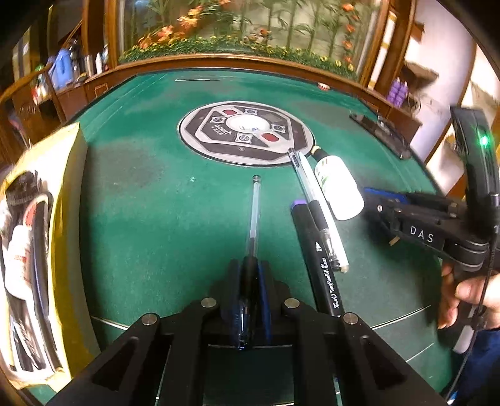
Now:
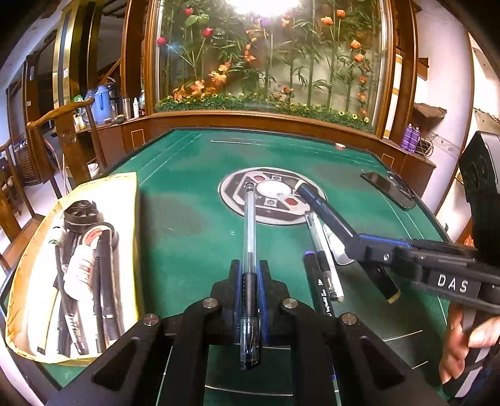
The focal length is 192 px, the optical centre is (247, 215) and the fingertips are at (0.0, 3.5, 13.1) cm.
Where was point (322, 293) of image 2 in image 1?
[323, 264]
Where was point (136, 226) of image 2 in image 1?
[72, 187]
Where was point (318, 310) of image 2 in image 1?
[316, 279]
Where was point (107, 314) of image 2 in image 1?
[47, 315]
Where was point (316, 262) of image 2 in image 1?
[309, 216]
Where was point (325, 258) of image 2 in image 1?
[320, 211]
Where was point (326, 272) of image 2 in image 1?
[324, 231]
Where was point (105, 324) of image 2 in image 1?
[49, 328]
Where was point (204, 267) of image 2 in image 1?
[158, 229]
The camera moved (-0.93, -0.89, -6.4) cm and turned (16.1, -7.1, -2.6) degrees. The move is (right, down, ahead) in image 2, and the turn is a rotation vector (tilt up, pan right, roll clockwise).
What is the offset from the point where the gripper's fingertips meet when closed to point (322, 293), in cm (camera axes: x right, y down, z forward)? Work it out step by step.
In image 1: (323, 264)
Lens distortion: too large to triangulate
Depth: about 17.4 cm
Right of the camera: about 7.8 cm
Down from the camera: about 8.0 cm
From the fingertips = (right, down, depth) - fingertips = (7.8, 8.0, 17.4) - (0.0, 3.5, 13.1) = (7.8, 4.5, 4.3) cm
Between the fingers? no
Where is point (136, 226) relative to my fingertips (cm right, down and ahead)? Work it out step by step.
In image 1: (72, 187)
Lens distortion: too large to triangulate
Depth: about 20.6 cm
Right of the camera: about -13.5 cm
Down from the camera: about 1.3 cm
From the fingertips = (right, down, depth) - fingertips = (-13.5, 1.3, 20.6) - (0.0, 3.5, 13.1) = (-13.5, -2.2, 7.5) cm
Between the fingers? no
